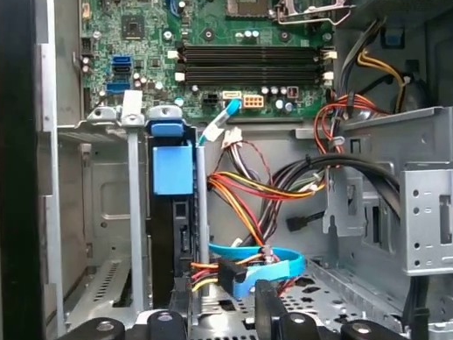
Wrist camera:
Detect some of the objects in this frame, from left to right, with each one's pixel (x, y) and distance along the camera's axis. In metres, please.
- blue plastic latch: [170, 129], 0.181 m
- blue plastic latch: [172, 166], 0.188 m
- wire bundle: [207, 274], 0.190 m
- wire bundle: [277, 189], 0.276 m
- blue cable strap: [291, 265], 0.175 m
- wire bundle: [307, 173], 0.327 m
- wire bundle: [358, 54], 0.325 m
- wire bundle: [359, 102], 0.305 m
- wire bundle: [425, 99], 0.352 m

